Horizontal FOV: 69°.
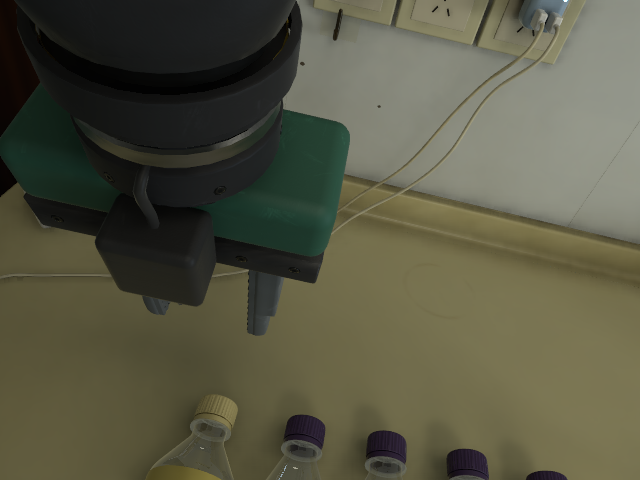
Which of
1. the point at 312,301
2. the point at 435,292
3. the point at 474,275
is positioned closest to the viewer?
the point at 312,301

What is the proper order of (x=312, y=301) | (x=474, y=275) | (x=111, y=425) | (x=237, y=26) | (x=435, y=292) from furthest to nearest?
(x=474, y=275), (x=435, y=292), (x=312, y=301), (x=111, y=425), (x=237, y=26)

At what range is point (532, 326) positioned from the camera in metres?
0.544

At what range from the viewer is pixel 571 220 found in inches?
24.57

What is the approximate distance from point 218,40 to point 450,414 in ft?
1.388

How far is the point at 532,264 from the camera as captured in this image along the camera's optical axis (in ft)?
2.072

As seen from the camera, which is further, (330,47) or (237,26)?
(330,47)

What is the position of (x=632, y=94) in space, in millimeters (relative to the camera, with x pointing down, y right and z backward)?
(-160, 343, -512)

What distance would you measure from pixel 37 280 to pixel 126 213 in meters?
0.393

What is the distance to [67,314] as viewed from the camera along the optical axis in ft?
1.460

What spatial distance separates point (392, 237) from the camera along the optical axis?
62.1 cm

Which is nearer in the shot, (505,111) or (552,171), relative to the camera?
(505,111)

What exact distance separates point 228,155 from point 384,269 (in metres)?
0.458

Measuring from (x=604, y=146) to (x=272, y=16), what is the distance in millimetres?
575

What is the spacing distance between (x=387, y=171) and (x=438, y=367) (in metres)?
0.265

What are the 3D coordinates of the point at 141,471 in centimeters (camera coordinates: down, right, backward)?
(17.6, -13.6, -35.4)

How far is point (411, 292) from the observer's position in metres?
0.550

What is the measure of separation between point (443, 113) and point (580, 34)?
0.511ft

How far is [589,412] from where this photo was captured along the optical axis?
0.467 m

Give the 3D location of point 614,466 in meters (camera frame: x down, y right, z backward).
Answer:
(0.208, 0.270, -0.428)

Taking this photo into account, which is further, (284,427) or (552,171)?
(552,171)

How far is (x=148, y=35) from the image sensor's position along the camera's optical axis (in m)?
0.092

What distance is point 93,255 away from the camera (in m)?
0.506
